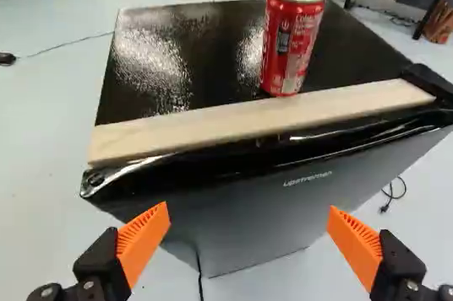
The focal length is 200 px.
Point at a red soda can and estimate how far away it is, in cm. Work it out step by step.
Pixel: (291, 43)
Endpoints: (263, 36), (315, 41)
Size in the image = sqrt((315 - 263)**2 + (41 - 36)**2) = 52 px
Real size ~ 5.5 cm
Distance = focal length * real size / size in the image = 200 * 5.5 / 52 = 21.2 cm
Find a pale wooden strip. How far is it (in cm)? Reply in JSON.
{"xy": [251, 120], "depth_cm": 24.0}
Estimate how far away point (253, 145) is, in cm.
23.1
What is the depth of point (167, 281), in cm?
80.7
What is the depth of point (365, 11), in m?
2.665
